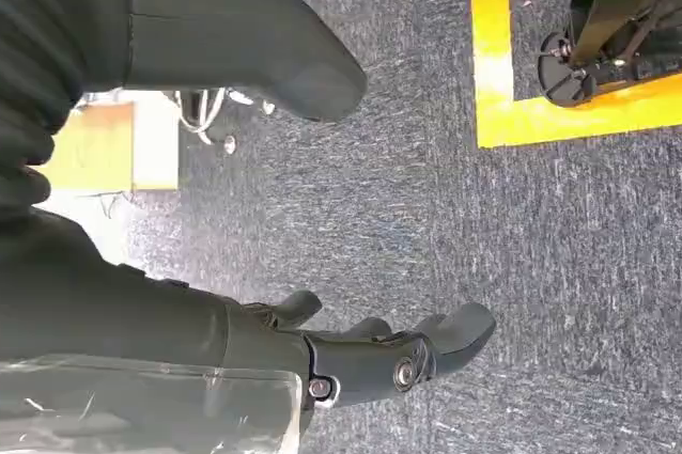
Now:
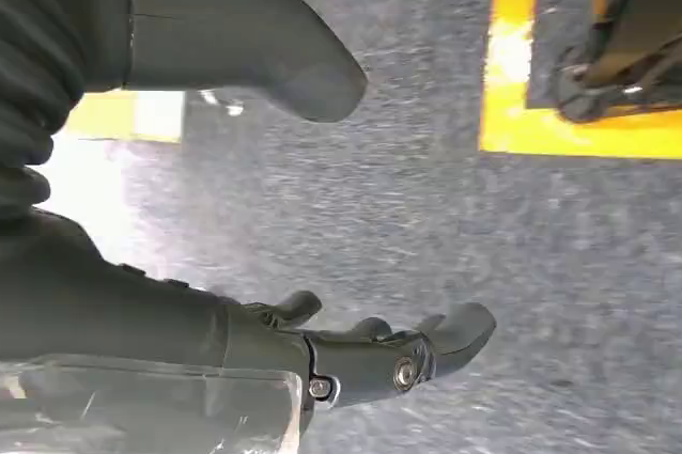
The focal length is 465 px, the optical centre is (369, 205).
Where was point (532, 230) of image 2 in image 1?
[540, 219]
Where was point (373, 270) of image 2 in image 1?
[385, 285]
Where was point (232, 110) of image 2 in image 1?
[227, 148]
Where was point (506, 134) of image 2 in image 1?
[500, 128]
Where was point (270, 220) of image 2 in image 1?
[277, 250]
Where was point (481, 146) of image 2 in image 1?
[478, 144]
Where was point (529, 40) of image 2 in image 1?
[509, 35]
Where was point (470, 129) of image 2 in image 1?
[465, 129]
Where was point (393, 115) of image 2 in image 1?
[387, 128]
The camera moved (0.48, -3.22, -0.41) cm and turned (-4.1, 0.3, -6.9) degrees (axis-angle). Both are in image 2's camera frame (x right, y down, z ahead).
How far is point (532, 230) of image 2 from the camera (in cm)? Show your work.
Match in image 1: (540, 219)
Lens distortion: small
With the camera's turn undone = (540, 219) rotated by (4.1, -0.3, 6.9) degrees = (536, 206)
Disparity in y = 206 - 230 = -24 px
Pixels from centre = 206 - 205 = 1 px
Depth = (focal length * move down - pixels from centre * move ahead) / disparity = (465 * (-3.22) - 1 * (-0.41)) / (-24) = (-1497.3 - (-0.41)) / (-24) = -1496.89 / (-24) = 62.4 cm
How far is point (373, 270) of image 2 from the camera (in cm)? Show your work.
Match in image 1: (385, 285)
Lens distortion: small
With the camera's turn undone = (385, 285) rotated by (4.1, -0.3, 6.9) degrees = (375, 252)
Disparity in y = 252 - 270 = -18 px
Pixels from centre = 252 - 205 = 47 px
Depth = (focal length * move down - pixels from centre * move ahead) / disparity = (465 * (-3.22) - 47 * (-0.41)) / (-18) = (-1497.3 - (-19.27)) / (-18) = -1478.03 / (-18) = 82.1 cm
